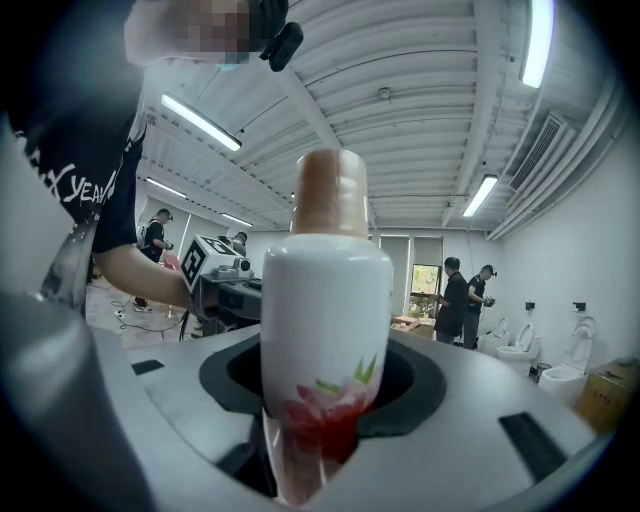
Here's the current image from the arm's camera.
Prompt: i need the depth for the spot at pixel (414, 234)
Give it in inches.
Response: 148.2

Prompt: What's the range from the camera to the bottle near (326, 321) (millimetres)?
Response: 55

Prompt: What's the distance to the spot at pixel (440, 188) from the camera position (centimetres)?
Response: 220.3

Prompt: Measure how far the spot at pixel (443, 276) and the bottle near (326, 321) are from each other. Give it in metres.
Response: 4.511

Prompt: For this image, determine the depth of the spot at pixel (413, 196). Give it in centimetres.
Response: 271.5

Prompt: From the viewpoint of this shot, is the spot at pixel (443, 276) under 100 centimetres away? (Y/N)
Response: N

